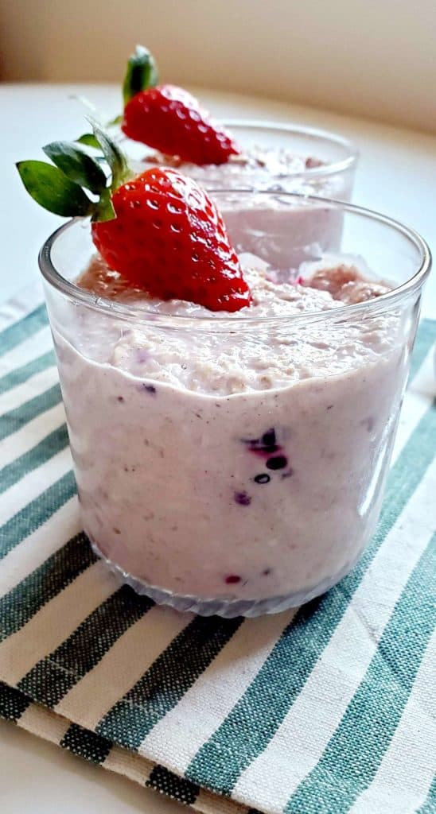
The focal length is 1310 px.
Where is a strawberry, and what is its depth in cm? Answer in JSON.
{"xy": [144, 223], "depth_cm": 29.4}
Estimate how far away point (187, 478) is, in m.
0.278
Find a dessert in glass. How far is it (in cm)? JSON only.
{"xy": [227, 384], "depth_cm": 26.9}
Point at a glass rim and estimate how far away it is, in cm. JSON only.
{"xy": [306, 132], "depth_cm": 46.9}
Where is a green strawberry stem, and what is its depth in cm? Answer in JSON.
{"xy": [77, 176], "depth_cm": 29.1}
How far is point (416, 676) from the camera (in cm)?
28.9
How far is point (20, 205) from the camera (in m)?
0.566
